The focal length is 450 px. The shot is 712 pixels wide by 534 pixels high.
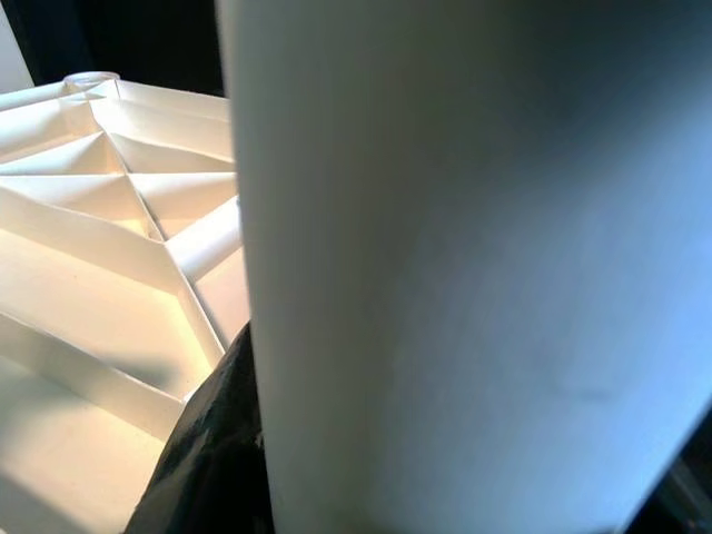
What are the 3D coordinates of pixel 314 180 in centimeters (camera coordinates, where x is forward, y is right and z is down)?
(5.2, -0.5, -0.9)

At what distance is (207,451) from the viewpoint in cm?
6.2

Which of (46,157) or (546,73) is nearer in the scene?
(546,73)

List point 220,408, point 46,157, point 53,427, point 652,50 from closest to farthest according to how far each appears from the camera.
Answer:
point 652,50
point 220,408
point 53,427
point 46,157

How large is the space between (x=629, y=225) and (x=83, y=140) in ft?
1.328

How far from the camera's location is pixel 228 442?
0.207 ft

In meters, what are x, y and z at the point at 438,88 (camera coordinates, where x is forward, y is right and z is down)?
(0.045, 0.008, -0.017)

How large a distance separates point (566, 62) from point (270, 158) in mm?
34

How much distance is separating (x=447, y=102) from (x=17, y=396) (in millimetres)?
245

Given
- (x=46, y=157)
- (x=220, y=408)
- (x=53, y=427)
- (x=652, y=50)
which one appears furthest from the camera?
(x=46, y=157)

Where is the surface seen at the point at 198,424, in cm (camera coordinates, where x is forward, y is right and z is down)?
(6.5, -2.3, 2.4)

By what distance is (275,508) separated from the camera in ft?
0.211

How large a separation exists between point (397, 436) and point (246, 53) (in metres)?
0.051

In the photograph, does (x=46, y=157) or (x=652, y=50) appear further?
(x=46, y=157)

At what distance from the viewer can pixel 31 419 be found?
19.9 centimetres

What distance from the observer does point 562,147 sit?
4.6 centimetres

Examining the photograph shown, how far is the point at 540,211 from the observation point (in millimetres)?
48

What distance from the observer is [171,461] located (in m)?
0.062

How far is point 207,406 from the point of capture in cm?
6.7

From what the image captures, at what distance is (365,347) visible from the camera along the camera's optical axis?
0.182 ft

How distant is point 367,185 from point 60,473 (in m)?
0.204

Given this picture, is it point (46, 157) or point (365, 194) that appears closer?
point (365, 194)

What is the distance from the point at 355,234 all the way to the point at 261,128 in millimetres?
18
